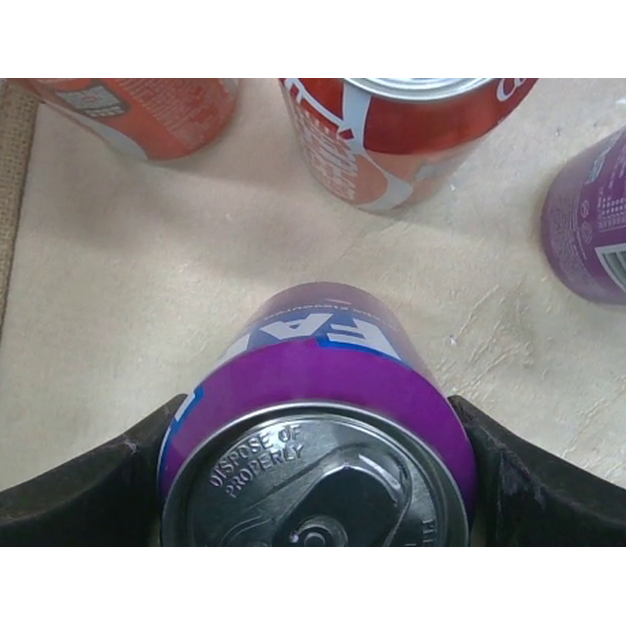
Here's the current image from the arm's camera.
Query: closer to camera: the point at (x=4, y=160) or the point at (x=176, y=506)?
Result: Of the point at (x=4, y=160) and the point at (x=176, y=506), the camera is closer to the point at (x=176, y=506).
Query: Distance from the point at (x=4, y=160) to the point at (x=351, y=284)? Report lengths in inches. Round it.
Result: The 3D distance between the point at (x=351, y=284) and the point at (x=4, y=160) comes to 6 inches.
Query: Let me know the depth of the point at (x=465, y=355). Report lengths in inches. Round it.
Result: Seen from the camera, the point at (x=465, y=355) lies at a depth of 9 inches.
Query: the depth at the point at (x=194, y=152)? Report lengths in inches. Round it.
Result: The distance between the lens and the point at (x=194, y=152) is 9 inches.
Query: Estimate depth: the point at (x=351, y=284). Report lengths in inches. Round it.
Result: The point at (x=351, y=284) sits 9 inches from the camera.
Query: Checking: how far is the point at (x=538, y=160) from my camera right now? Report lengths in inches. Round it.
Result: The point at (x=538, y=160) sits 8 inches from the camera.
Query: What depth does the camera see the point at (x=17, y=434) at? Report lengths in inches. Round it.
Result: The point at (x=17, y=434) appears at a camera distance of 9 inches.
